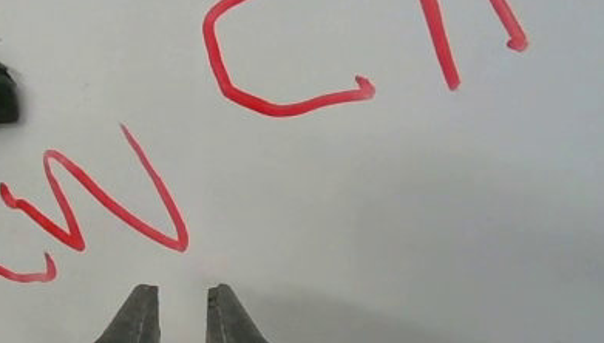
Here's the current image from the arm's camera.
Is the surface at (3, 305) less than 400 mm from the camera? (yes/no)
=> Yes
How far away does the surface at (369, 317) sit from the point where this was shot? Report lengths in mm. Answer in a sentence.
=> Looking through the camera, the surface at (369, 317) is about 204 mm away.
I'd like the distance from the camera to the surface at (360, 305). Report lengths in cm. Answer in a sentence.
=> Relative to the camera, the surface at (360, 305) sits at a depth of 20.2 cm.
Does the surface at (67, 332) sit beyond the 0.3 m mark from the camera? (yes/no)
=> No
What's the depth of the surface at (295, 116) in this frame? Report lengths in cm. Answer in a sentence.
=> The depth of the surface at (295, 116) is 17.7 cm.
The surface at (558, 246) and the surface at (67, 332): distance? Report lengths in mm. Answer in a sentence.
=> The estimated distance from the surface at (67, 332) to the surface at (558, 246) is 146 mm.
